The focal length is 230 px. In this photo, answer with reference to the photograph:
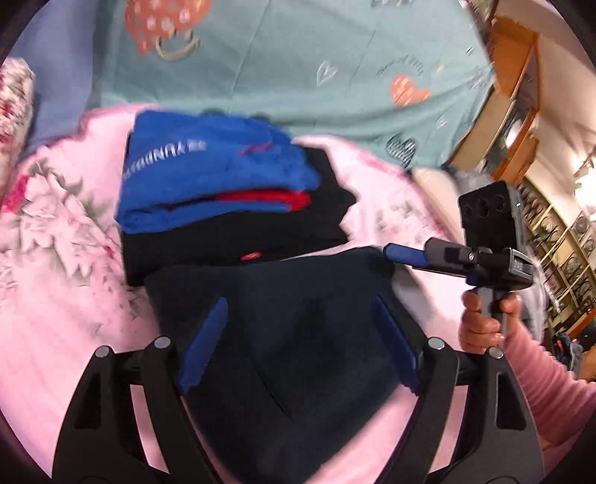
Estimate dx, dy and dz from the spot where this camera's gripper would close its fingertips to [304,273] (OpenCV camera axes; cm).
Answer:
(0.5, -0.6, 4.7)

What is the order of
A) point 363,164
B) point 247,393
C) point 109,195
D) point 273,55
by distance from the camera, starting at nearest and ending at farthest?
1. point 247,393
2. point 109,195
3. point 273,55
4. point 363,164

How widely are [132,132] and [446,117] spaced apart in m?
0.93

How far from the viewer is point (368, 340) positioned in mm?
164

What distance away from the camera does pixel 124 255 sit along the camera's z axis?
0.15 m

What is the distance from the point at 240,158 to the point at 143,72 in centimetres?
29.6

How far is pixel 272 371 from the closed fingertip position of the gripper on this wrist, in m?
0.05

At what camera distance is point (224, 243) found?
0.660ft

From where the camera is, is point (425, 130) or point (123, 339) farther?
point (425, 130)

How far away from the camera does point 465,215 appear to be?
203 millimetres

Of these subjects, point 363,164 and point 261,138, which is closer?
point 261,138

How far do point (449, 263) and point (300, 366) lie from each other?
0.437 ft

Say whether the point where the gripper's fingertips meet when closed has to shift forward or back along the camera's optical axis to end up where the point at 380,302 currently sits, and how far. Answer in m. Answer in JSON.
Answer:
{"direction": "back", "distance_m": 0.028}

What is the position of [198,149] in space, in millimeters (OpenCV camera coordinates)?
(-96, -85, 197)

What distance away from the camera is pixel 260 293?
155 mm

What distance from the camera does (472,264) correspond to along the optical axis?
0.461 feet

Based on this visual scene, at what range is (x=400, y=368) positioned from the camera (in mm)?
72

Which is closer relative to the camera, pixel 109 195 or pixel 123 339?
pixel 123 339

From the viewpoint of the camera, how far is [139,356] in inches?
2.51

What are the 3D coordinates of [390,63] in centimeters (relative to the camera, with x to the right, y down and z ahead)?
(22.3, -41.3, 39.5)

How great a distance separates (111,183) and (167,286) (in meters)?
0.18

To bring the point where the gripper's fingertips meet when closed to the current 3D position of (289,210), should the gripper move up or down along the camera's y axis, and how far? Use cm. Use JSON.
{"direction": "up", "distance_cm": 6.4}

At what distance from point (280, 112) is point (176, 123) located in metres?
0.23

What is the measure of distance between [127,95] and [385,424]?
1.994 feet

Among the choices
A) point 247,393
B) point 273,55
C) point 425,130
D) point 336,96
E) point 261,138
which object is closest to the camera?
point 247,393

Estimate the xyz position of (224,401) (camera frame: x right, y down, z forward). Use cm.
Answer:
(-4.3, 9.8, 10.4)

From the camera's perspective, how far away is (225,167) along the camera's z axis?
0.20 metres
